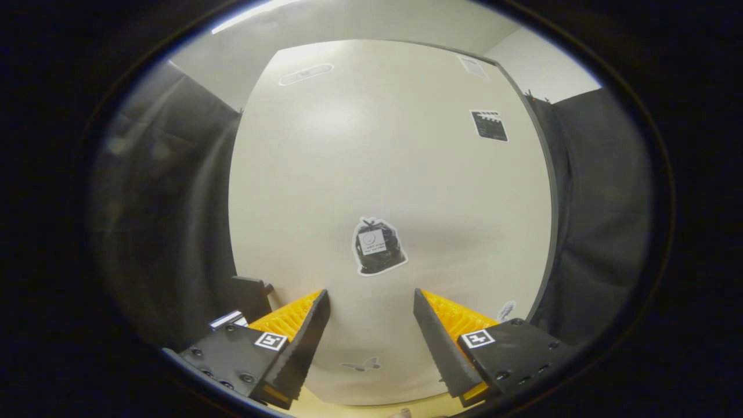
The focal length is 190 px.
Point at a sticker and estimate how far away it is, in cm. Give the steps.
Pixel: (378, 250)
Edges: (352, 250), (399, 237)
Span in the image = sqrt((399 - 352)^2 + (250 - 237)^2) = 49 px
True span ≈ 4.0 cm
Distance = focal length * true span / span in the image = 190 * 4.0 / 49 = 15.5 cm
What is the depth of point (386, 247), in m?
0.148
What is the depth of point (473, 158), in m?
0.151
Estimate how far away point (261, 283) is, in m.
0.124
